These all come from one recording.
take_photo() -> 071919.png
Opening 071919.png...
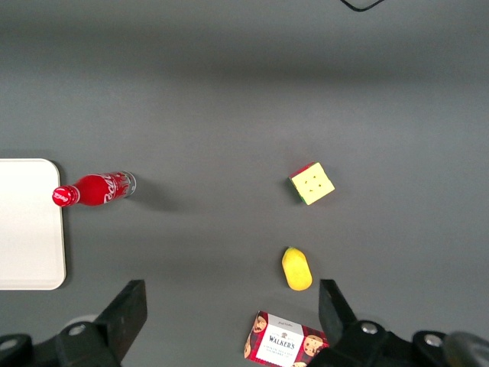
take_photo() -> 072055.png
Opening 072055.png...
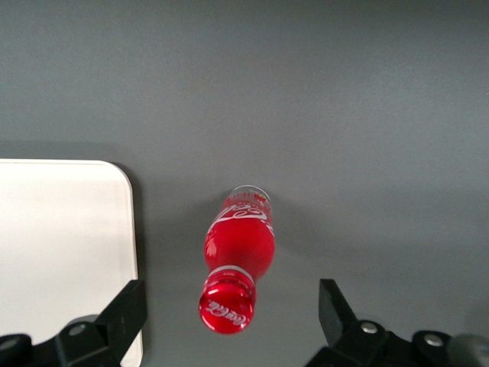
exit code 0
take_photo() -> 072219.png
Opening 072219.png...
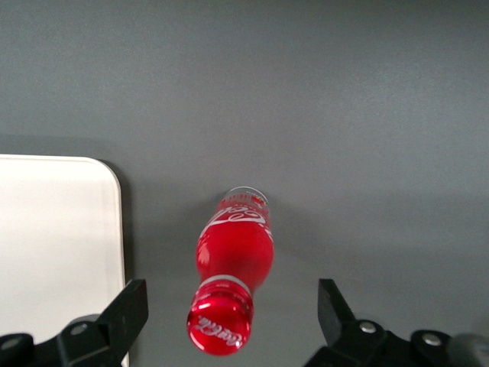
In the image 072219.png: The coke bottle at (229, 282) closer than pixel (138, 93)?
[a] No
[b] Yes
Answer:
[b]
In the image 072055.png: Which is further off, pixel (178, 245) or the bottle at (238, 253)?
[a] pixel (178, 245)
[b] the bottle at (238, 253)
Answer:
[a]
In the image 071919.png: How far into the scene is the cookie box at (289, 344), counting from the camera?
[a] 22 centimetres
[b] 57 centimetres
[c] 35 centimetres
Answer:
[b]
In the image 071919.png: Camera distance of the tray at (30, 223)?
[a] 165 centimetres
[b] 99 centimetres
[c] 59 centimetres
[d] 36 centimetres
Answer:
[c]
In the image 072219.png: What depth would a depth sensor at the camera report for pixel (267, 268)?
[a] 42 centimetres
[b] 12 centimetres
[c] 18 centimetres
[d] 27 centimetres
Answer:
[c]
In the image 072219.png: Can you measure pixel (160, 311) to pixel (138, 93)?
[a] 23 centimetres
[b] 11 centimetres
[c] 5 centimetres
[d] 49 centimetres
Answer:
[a]
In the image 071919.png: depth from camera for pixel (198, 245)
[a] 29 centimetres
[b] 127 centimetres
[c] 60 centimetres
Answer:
[c]
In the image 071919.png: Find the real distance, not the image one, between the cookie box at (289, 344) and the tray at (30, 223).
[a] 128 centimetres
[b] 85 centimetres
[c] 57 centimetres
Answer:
[c]
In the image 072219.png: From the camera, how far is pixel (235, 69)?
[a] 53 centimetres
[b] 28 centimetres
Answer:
[b]
